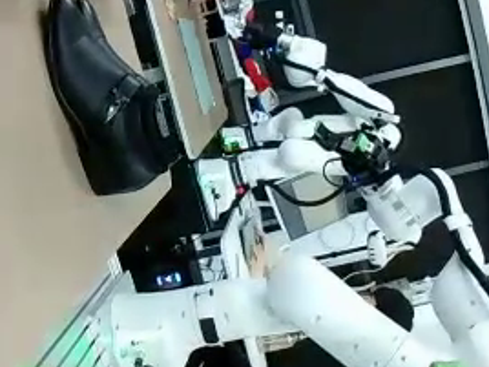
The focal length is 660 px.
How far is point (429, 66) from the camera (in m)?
4.505
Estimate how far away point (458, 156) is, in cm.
462.5
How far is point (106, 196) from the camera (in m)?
0.892
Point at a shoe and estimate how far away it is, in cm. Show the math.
Pixel: (123, 132)
Edges: (61, 106), (141, 75)
Apparent size = sqrt((141 - 61)^2 + (106 - 75)^2) = 86 px
Actual size ≈ 11.2 cm
Depth = focal length * actual size / apparent size = 660 * 11.2 / 86 = 86.0 cm
